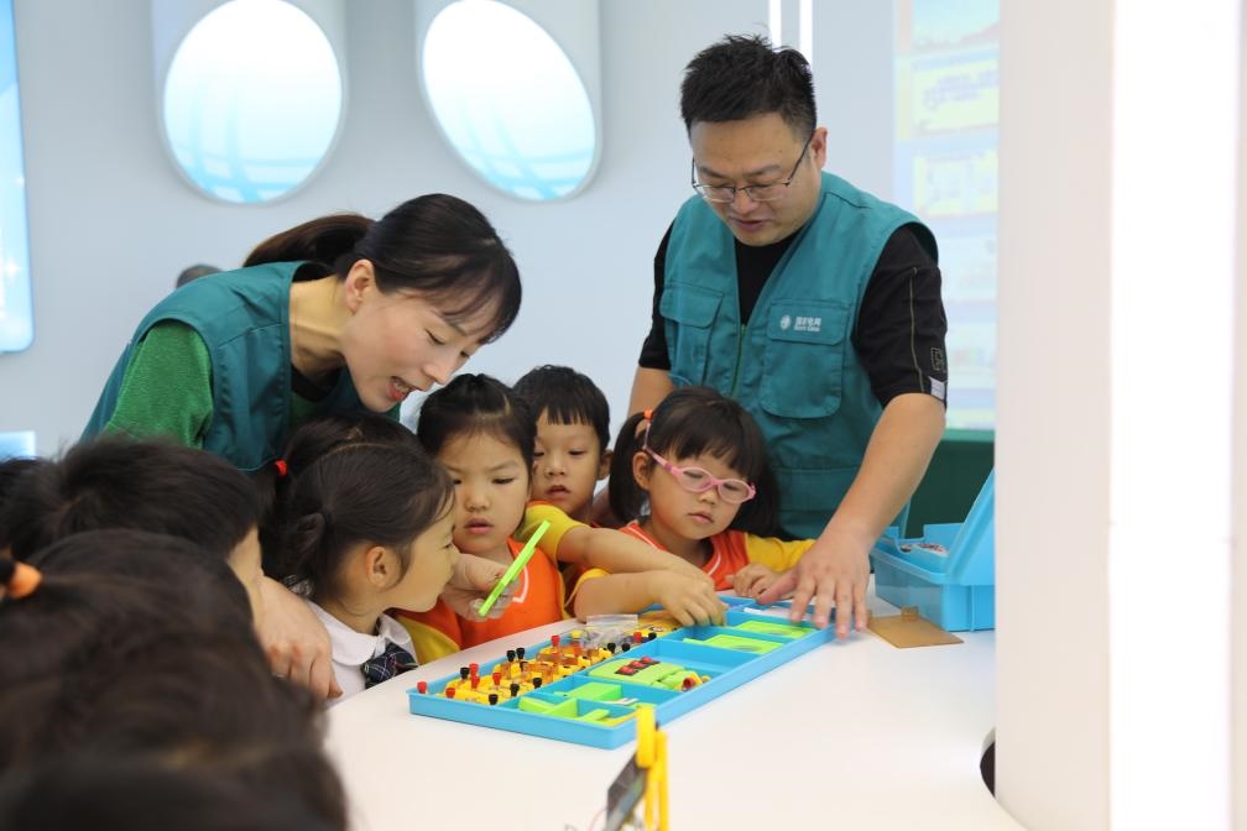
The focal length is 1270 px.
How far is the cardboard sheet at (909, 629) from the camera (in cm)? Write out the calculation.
Edges: (867, 624), (961, 641)
Real span ~ 11.4 cm
Span in the image = sqrt((961 - 867)**2 + (641 - 624)**2) = 96 px
Depth = focal length * real span / span in the image = 1270 * 11.4 / 96 = 150.8 cm
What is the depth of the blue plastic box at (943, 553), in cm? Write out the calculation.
Edges: (990, 471), (990, 630)
Real span ~ 19.1 cm
Span in the image = 630 - 471 = 159 px
Depth = focal length * real span / span in the image = 1270 * 19.1 / 159 = 152.6 cm
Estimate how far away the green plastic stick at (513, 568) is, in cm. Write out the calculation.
Edges: (549, 522), (481, 616)
Real span ~ 13.9 cm
Span in the image = sqrt((549 - 481)**2 + (616 - 522)**2) = 116 px
Depth = focal length * real span / span in the image = 1270 * 13.9 / 116 = 152.2 cm
